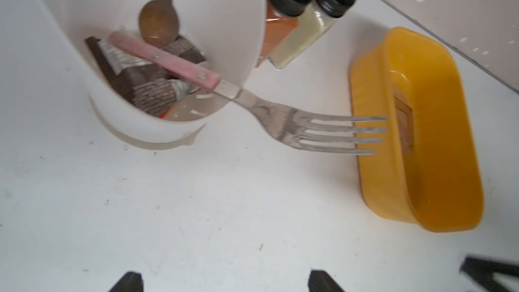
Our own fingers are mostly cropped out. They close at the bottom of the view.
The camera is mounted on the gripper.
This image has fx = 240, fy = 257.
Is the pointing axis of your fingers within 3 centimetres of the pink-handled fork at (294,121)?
No
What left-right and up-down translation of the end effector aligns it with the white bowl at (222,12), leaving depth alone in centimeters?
Adjust 0.3 centimetres left and 9.1 centimetres up.
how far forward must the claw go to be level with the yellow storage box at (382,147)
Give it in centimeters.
About 19.3 centimetres along the axis.
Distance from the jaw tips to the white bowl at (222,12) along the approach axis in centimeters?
About 14.0 centimetres along the axis.
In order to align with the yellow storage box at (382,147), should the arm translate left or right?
It's right for the yellow storage box at (382,147).
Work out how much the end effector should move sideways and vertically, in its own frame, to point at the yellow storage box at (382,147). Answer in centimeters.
It's 18.8 centimetres right and 4.3 centimetres down.
